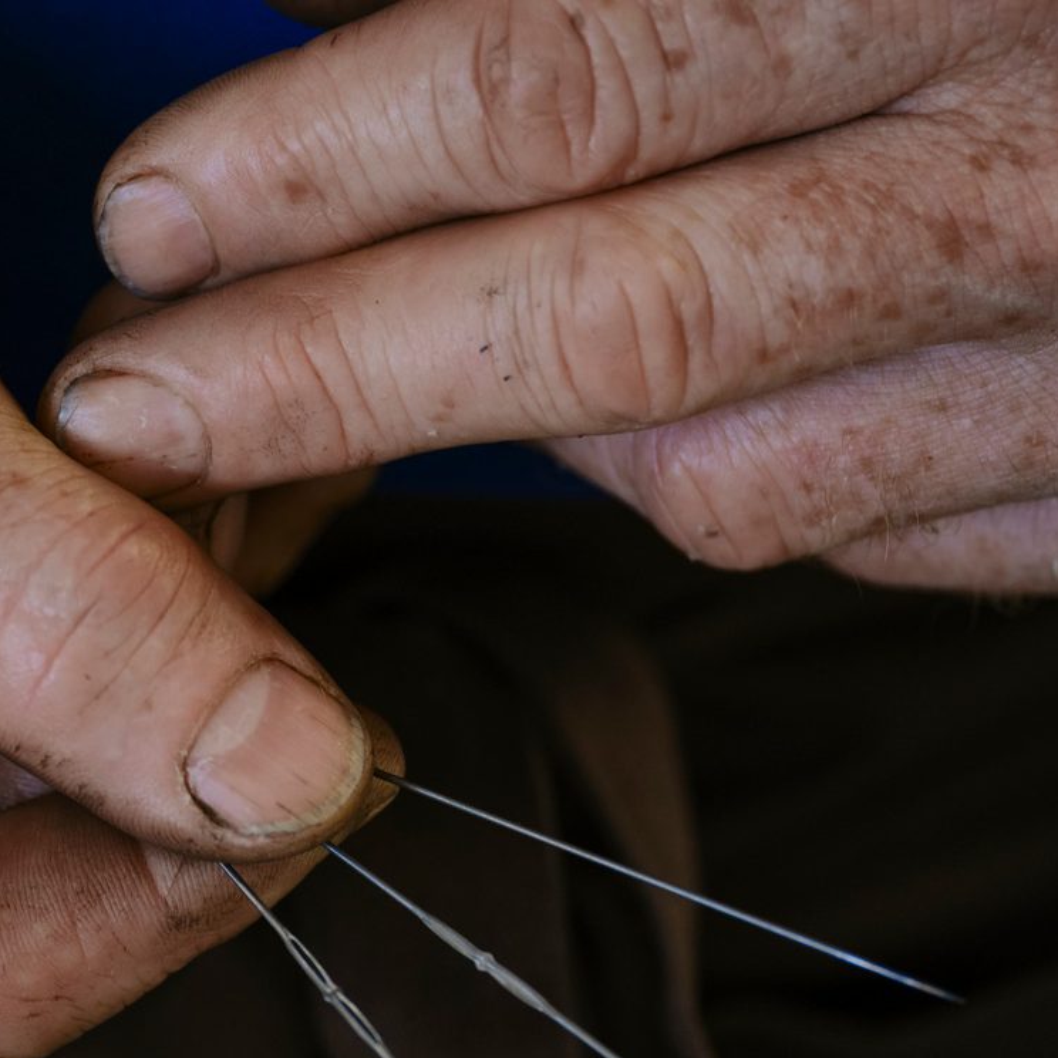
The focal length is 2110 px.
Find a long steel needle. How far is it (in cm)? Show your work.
Location: (671, 889)
Opposite edges: (371, 771), (963, 998)
Apparent size = sqrt((963 - 371)^2 + (998 - 771)^2) = 634 px
Real size ≈ 6.3 cm
Depth = focal length * real size / apparent size = 2110 * 6.3 / 634 = 21.0 cm
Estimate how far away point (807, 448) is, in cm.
22.3
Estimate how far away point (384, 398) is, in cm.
20.7
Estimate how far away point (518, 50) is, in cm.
19.7
